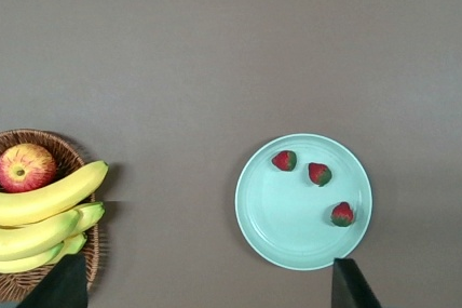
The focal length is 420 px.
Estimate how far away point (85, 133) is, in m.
0.638
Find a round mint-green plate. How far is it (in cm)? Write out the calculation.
Pixel: (282, 210)
Edge pixels: (235, 202), (371, 202)
Size in the image = 371 − 235 = 136 px
True size ≈ 19.9 cm
Distance from the camera = focal length × true size ÷ size in the image = 420 × 19.9 ÷ 136 = 61.5 cm
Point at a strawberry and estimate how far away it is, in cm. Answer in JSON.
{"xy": [284, 159], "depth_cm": 61.0}
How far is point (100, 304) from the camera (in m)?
0.631
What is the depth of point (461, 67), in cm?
63.8
